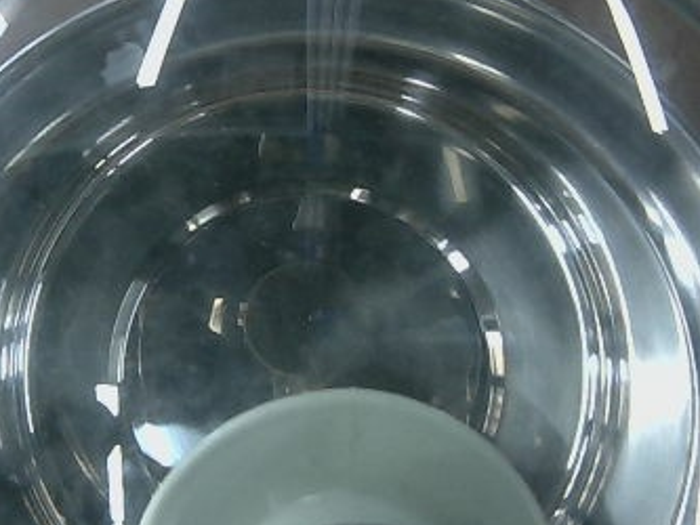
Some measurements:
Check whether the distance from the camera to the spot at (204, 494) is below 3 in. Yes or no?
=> no
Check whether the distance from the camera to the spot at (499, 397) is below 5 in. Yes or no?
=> no
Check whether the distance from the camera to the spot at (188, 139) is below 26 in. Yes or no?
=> yes
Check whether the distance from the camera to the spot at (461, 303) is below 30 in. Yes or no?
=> yes
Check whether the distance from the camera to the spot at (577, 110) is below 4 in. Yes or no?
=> no
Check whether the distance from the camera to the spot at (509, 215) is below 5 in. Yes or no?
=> no
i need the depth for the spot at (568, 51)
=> 8.7 in
